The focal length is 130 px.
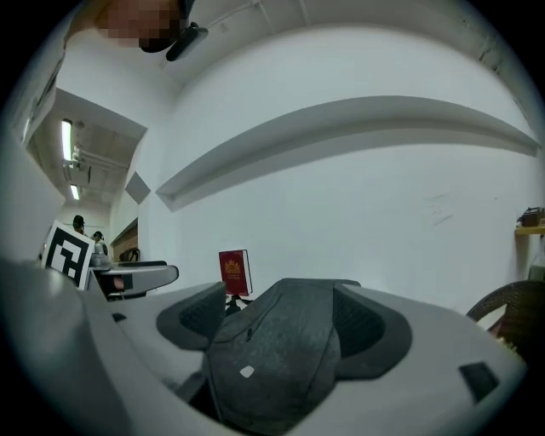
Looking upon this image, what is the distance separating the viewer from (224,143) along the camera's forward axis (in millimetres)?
535

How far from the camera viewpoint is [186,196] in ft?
2.723

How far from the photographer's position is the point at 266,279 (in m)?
0.570

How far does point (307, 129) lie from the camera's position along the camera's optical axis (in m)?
0.517

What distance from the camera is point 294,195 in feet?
1.808

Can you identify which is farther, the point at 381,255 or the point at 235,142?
the point at 235,142

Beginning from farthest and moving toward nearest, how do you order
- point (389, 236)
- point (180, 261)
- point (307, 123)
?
point (180, 261) > point (307, 123) > point (389, 236)

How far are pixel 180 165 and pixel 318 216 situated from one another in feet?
2.741

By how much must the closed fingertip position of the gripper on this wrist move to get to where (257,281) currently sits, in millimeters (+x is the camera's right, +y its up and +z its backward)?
(-72, -252, -480)

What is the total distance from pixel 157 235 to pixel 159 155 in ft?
2.259

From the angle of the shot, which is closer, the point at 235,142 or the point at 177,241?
the point at 235,142

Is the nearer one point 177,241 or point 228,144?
point 228,144

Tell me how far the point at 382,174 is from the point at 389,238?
262 millimetres

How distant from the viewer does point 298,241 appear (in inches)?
20.93

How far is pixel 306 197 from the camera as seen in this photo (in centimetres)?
53.2

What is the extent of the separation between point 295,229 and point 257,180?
0.996 feet

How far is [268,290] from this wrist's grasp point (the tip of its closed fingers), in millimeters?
373

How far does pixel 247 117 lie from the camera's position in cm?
49.3

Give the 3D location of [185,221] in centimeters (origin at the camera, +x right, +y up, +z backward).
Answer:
(-63.5, -2.2, -81.7)

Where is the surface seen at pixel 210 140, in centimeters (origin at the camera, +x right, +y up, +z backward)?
(-32.6, 40.2, -56.8)

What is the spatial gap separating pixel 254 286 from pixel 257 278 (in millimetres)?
52

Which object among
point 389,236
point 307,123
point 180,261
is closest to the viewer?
point 389,236

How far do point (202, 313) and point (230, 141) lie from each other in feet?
2.127

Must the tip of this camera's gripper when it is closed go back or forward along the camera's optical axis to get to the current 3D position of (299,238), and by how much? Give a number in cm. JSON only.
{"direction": "forward", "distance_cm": 42.4}

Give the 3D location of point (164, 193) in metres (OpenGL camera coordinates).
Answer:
(-0.890, 0.204, -0.857)

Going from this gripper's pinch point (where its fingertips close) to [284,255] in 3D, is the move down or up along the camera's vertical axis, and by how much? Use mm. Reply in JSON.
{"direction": "down", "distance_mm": 106}

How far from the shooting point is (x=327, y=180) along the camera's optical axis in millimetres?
504
